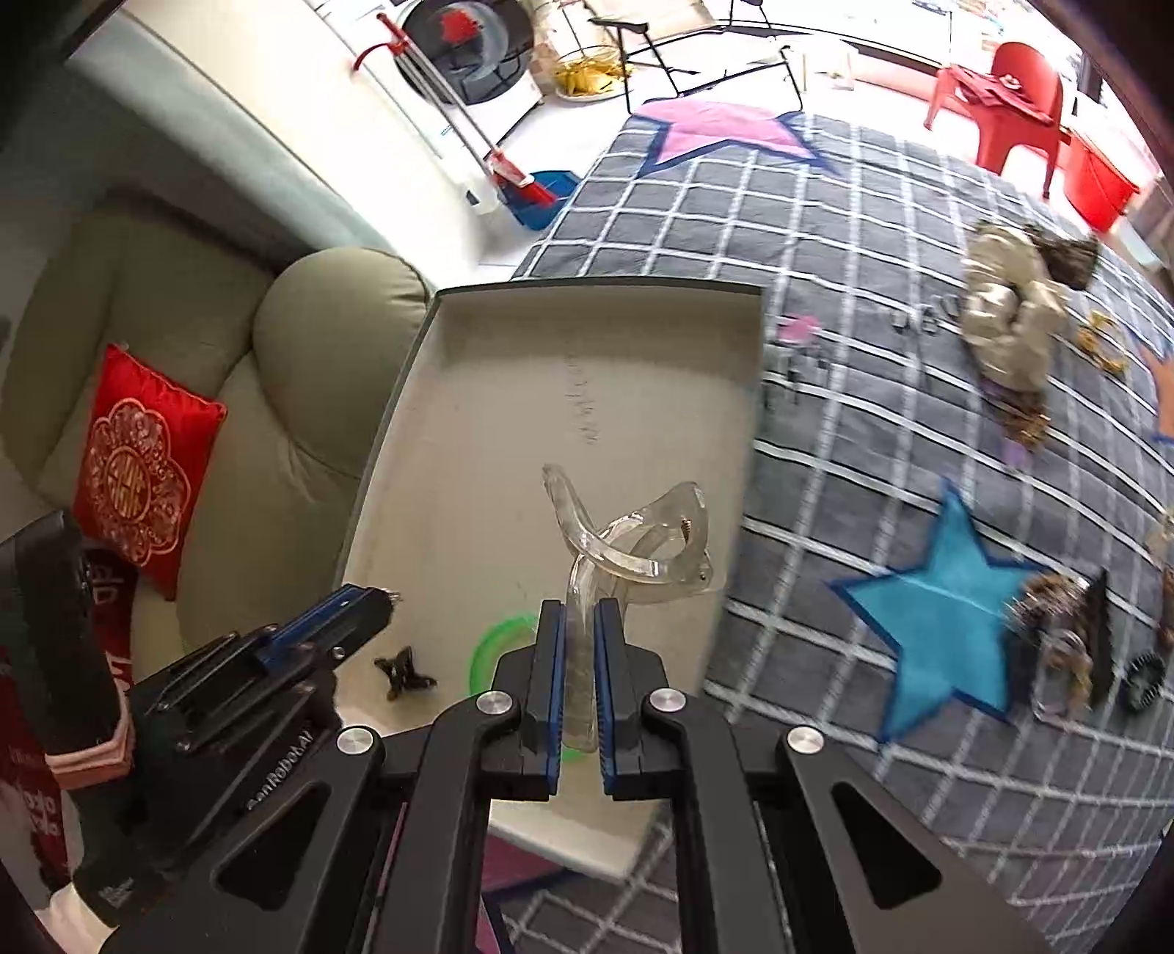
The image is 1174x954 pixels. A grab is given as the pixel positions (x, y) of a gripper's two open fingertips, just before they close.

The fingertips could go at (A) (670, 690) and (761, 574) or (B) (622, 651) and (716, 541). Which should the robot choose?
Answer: A

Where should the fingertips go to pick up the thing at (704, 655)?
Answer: [[691, 602], [745, 614]]

